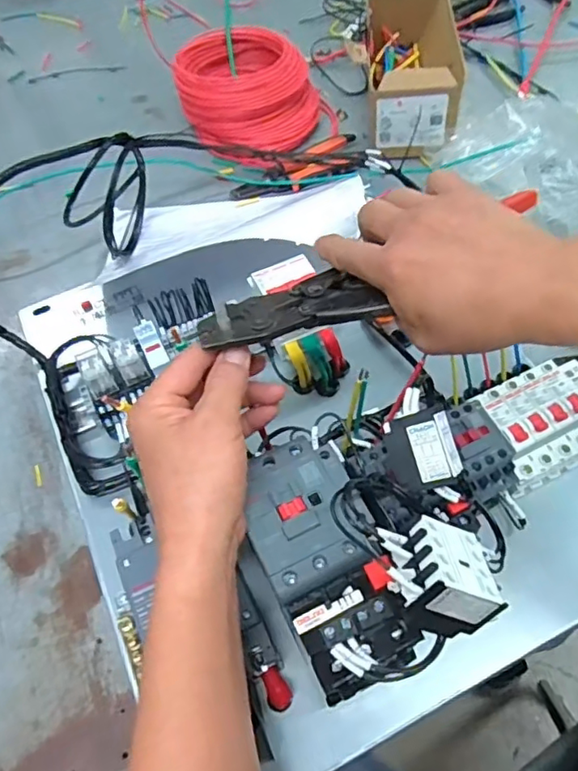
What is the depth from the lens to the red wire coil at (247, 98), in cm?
76.5
